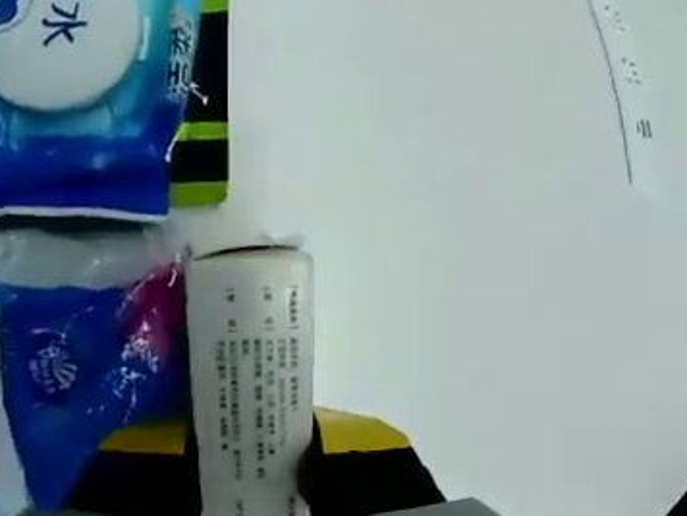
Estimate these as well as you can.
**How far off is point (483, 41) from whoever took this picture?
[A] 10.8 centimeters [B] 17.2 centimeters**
[B] 17.2 centimeters

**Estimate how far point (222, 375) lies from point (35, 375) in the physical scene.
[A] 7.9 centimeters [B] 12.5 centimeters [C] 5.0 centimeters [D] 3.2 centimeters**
[C] 5.0 centimeters

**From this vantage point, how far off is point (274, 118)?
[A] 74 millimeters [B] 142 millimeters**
[B] 142 millimeters

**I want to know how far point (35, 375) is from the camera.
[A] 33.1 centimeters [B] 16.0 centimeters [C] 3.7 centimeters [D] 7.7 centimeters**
[D] 7.7 centimeters

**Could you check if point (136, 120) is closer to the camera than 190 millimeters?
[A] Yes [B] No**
[A] Yes

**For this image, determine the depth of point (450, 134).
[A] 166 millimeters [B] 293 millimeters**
[A] 166 millimeters

